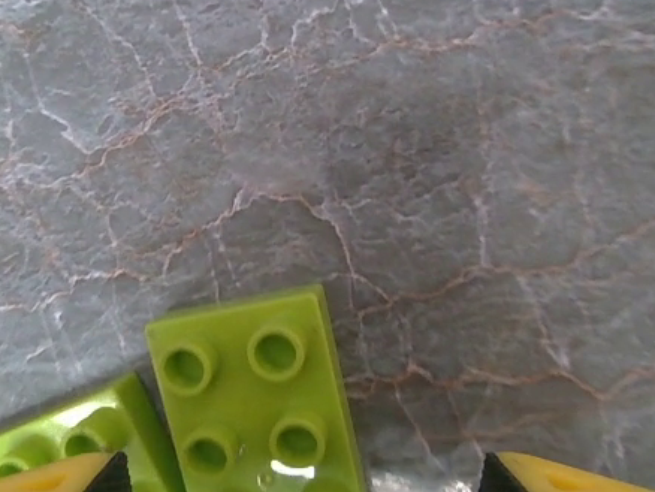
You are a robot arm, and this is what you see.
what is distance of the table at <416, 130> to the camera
about 10.1 cm
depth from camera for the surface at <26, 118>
about 10.9 cm
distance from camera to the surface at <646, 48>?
about 9.6 cm
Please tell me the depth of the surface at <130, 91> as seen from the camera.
about 10.6 cm
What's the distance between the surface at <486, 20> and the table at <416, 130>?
about 2.1 cm
